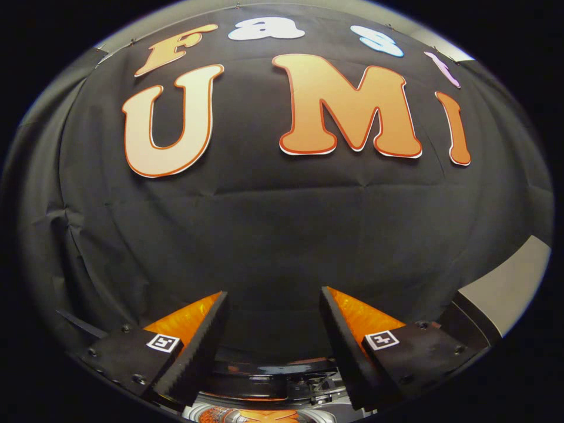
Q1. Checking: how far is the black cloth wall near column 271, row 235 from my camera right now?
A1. 44 cm.

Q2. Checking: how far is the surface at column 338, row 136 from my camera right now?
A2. 39 cm.

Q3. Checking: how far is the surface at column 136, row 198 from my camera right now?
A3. 42 cm.

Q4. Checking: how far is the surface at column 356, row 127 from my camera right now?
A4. 39 cm.

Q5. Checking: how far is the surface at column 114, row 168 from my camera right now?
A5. 40 cm.

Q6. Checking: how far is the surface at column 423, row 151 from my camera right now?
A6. 41 cm.

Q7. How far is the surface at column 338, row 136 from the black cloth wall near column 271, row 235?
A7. 31 cm.

